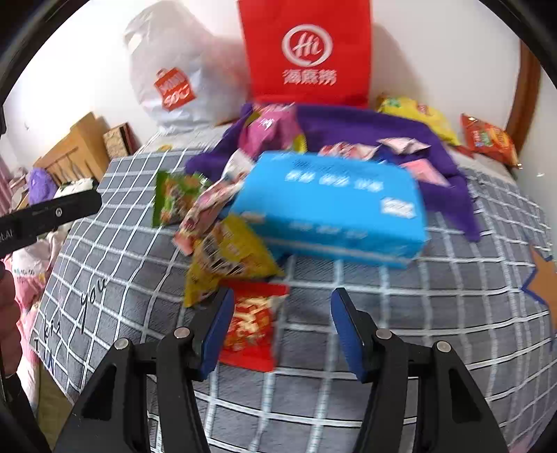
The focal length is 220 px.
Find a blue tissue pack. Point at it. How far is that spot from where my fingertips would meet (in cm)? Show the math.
Where the fingertips would meet: at (284, 296), depth ≈ 12.9 cm
Blue tissue pack: at (330, 206), depth ≈ 15.4 cm
Forward = object depth - fingertip depth = 15.4 - 12.9 = 2.5 cm
Right of the fingertips ≈ 3.4 cm
Down from the fingertips ≈ -5.9 cm
Total distance = √(forward² + right² + down²) = √(2.5² + 3.4² + (-5.9)²) = 7.3 cm
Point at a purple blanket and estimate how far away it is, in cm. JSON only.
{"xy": [365, 129], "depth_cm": 32.4}
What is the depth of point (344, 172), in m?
0.172
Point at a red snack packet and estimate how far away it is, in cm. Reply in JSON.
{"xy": [252, 324], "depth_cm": 14.0}
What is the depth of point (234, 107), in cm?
38.3
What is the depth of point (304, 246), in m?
0.180
